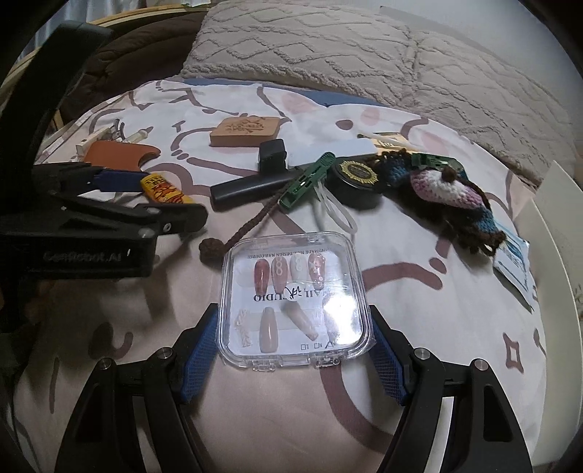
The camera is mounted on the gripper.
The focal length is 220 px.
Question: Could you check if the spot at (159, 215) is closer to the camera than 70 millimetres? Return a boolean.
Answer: False

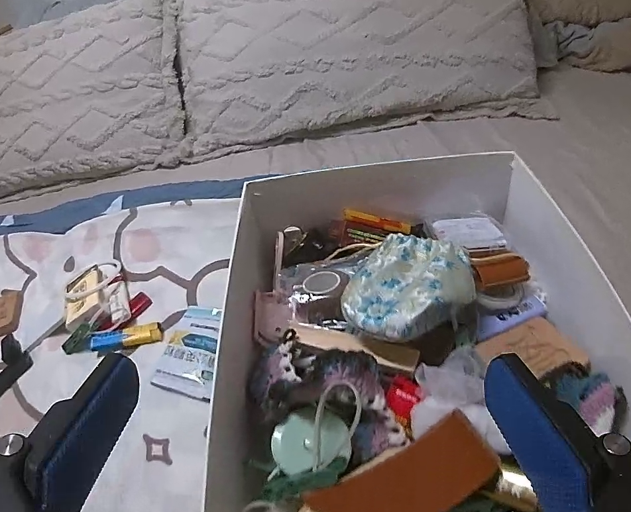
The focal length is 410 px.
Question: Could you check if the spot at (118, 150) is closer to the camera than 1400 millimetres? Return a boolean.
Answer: True

